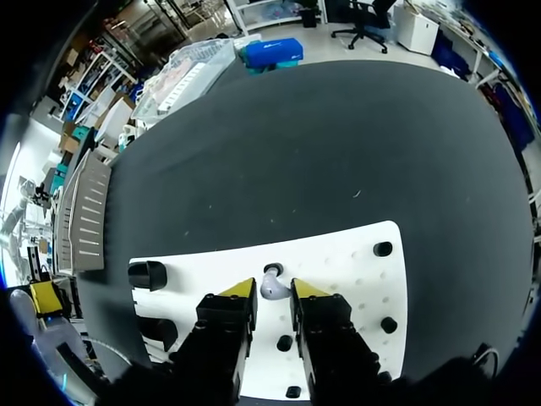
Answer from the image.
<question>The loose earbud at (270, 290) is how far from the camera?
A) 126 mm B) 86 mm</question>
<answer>B</answer>
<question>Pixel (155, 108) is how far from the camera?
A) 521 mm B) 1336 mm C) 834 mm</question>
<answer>A</answer>
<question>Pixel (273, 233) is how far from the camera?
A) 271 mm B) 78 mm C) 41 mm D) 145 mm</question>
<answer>D</answer>
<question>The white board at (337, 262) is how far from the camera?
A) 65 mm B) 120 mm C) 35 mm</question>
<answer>B</answer>
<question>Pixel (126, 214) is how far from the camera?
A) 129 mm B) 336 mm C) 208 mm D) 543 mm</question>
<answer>C</answer>
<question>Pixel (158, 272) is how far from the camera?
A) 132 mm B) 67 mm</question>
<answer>A</answer>
